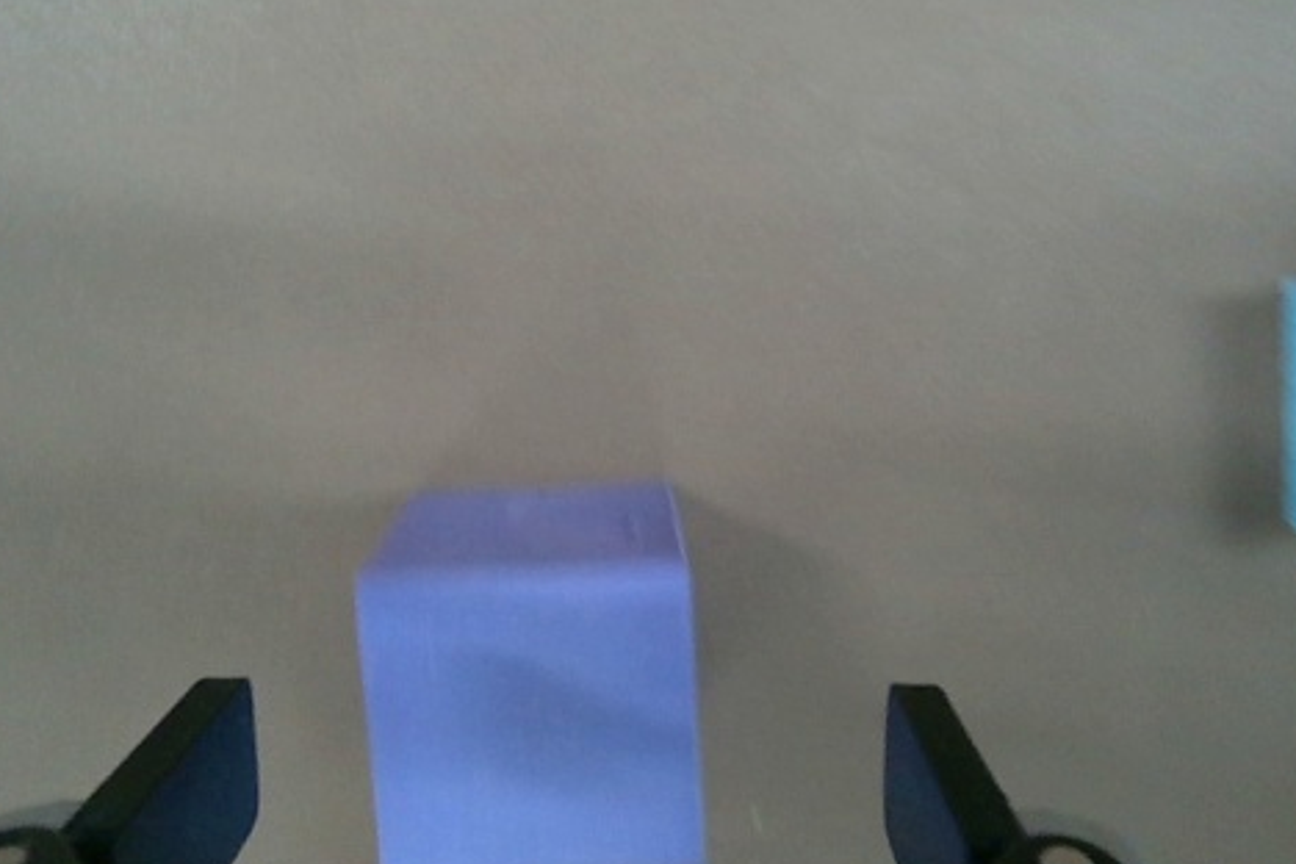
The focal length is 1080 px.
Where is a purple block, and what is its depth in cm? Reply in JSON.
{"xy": [527, 638], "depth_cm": 19.1}
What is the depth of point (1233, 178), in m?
0.243
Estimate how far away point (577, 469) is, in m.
0.248
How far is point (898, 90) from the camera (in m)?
0.239
